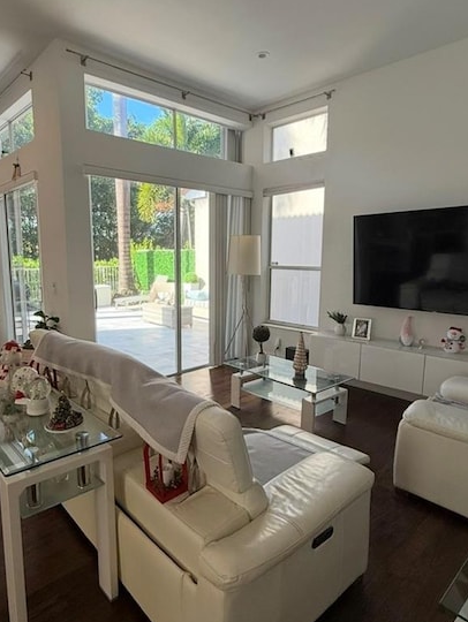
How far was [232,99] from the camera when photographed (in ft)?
15.9

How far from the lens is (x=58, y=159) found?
11.1 feet

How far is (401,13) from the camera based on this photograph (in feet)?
10.5

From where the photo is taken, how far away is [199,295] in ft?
16.5

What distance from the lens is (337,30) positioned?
134 inches

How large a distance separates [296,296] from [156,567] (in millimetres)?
4082

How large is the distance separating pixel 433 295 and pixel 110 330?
323 centimetres

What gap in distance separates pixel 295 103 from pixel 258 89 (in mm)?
513

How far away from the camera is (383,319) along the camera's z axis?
4.30 meters

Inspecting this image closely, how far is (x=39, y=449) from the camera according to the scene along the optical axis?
1.44 metres

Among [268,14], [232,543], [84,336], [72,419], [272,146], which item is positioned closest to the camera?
[232,543]

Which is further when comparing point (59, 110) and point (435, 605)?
point (59, 110)

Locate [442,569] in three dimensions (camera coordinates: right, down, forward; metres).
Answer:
(0.94, 1.20, 1.88)

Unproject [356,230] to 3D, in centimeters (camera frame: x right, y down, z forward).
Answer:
(127, -84, 429)

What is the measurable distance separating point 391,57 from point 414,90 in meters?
0.38

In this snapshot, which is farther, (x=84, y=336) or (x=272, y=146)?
(x=272, y=146)

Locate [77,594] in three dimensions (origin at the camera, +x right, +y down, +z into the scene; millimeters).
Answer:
(-678, 1225, 1588)

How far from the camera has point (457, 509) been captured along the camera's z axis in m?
2.23

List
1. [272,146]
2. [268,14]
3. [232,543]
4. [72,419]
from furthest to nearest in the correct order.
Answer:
[272,146] > [268,14] > [72,419] > [232,543]

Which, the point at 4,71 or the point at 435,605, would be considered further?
the point at 4,71

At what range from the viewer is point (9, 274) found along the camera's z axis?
16.6 feet

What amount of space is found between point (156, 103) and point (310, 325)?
3.17 metres

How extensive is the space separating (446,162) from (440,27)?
42.6 inches
